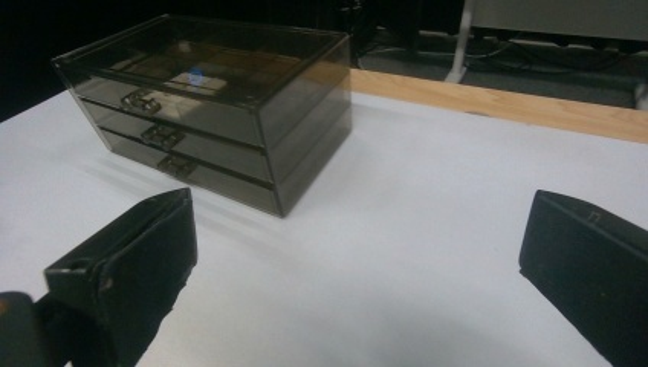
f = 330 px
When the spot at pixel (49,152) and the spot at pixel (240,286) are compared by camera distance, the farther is the spot at pixel (49,152).
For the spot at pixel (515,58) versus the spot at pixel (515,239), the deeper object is the spot at pixel (515,58).
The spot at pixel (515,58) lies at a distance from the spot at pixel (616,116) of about 1688 mm.
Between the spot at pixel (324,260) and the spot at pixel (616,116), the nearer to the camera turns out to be the spot at pixel (324,260).
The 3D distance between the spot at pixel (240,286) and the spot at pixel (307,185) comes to 104 mm.
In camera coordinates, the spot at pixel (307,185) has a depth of 296 mm.
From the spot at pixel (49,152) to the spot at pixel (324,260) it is 350 mm.
